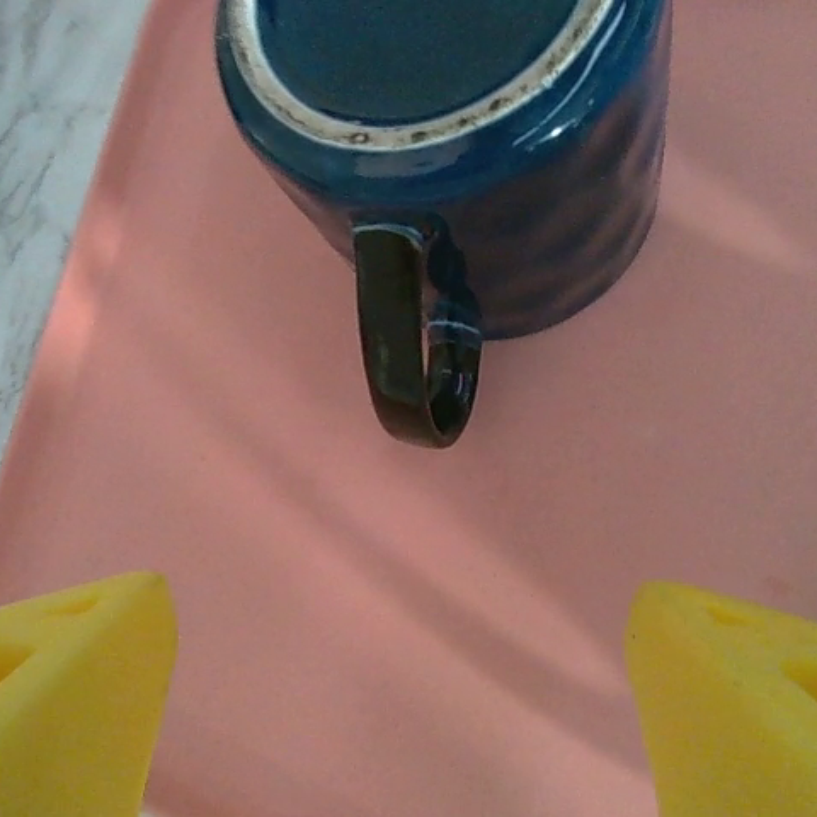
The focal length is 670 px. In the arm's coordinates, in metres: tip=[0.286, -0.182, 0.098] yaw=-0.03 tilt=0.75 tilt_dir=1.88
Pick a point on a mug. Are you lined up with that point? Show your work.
Mug: at (470, 145)
Going straight down, the gripper lands at: (498, 577)
Offset right in the image ~ 0.011 m (measured in the arm's xy plane; from this camera angle, the point appears left of the landing spot)
Offset up in the image ~ 0.071 m
Image right, in the arm's axes = (cos(yaw), sin(yaw)) = (cos(-0.03), sin(-0.03)) = (1.000, -0.030)
Image up, in the arm's axes = (-sin(yaw), cos(yaw)) = (0.030, 1.000)
Move = offset right * image right + offset up * image up = 0.011 * (1.000, -0.030) + 0.071 * (0.030, 1.000) = (0.013, 0.071) m
Target = tip + move = (0.286, -0.182) + (0.013, 0.071) = (0.299, -0.111) m
Length of the move = sqrt(0.013**2 + 0.071**2) = 0.072 m
Lined up (within 0.02 m)? 0.072 >= 0.02, so no
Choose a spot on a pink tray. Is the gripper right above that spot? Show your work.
Pink tray: at (402, 613)
Going straight down, the gripper lands at: (498, 577)
Offset right in the image ~ -0.027 m
Offset up in the image ~ -0.010 m
Image right, in the arm's axes = (cos(yaw), sin(yaw)) = (cos(-0.03), sin(-0.03)) = (1.000, -0.030)
Image up, in the arm's axes = (-sin(yaw), cos(yaw)) = (0.030, 1.000)
Move = offset right * image right + offset up * image up = -0.027 * (1.000, -0.030) + (-0.010) * (0.030, 1.000) = (-0.027, -0.009) m
Target = tip + move = (0.286, -0.182) + (-0.027, -0.009) = (0.259, -0.191) m
Length of the move = sqrt((-0.027)**2 + (-0.009)**2) = 0.028 m
Lined up (within 0.02 m)? 0.028 >= 0.02, so no
